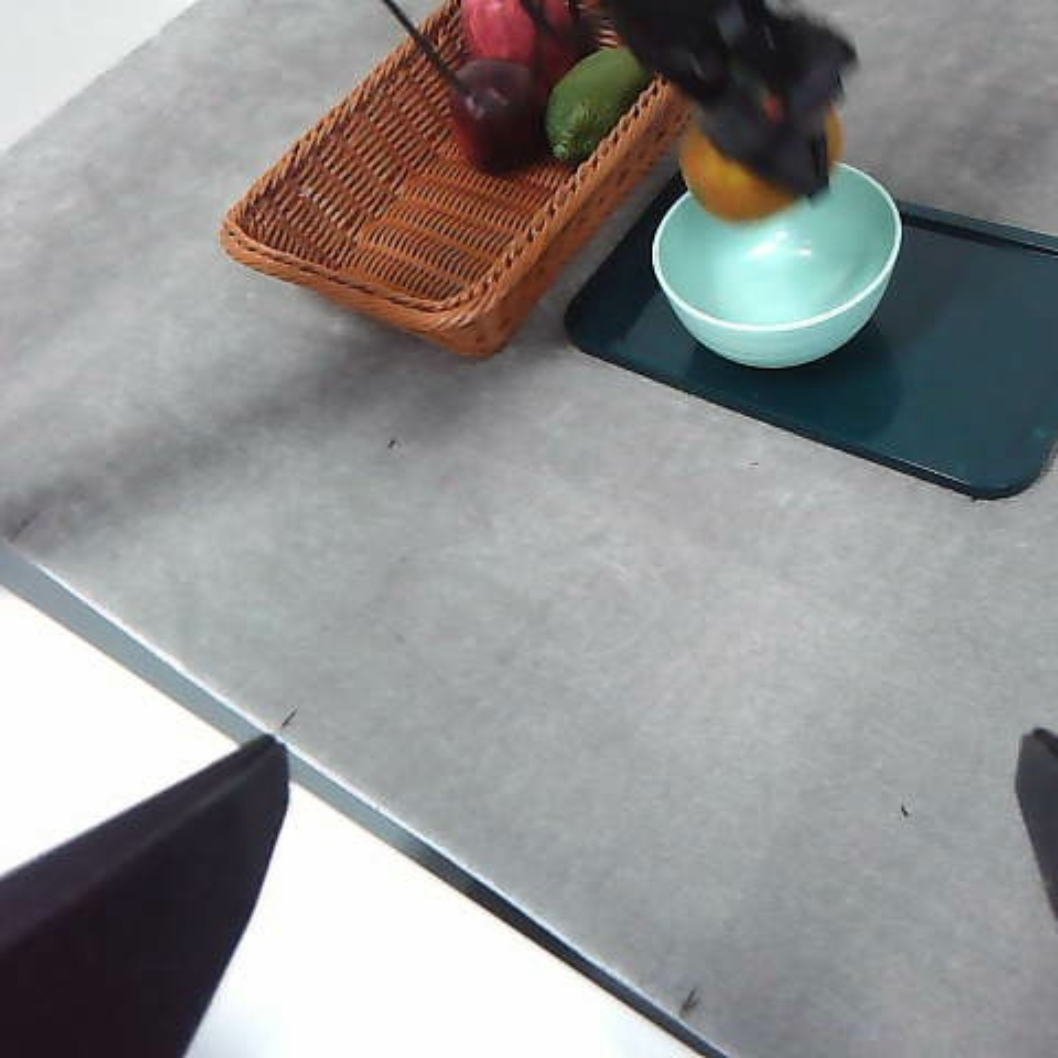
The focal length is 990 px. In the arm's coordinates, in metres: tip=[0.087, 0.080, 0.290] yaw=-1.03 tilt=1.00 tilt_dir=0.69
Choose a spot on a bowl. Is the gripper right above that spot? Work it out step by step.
Bowl: pixel (779, 278)
Where the gripper would land: below the image
Gap right in the image ≈ 0.009 m
Gap up in the image ≈ 0.371 m
Image right, in the arm's axes = (cos(yaw), sin(yaw)) = (cos(-1.03), sin(-1.03)) = (0.515, -0.857)
Image up, in the arm's axes = (-sin(yaw), cos(yaw)) = (0.857, 0.515)
Move = gap right * image right + gap up * image up = 0.009 * (0.515, -0.857) + 0.371 * (0.857, 0.515) = (0.323, 0.183) m
New position = tip + move = (0.087, 0.080) + (0.323, 0.183) = (0.410, 0.263) m
Distance to move = sqrt(0.323^2 + 0.183^2) = 0.371 m
Lined up (within 0.02 m)? 0.371 >= 0.02, so no
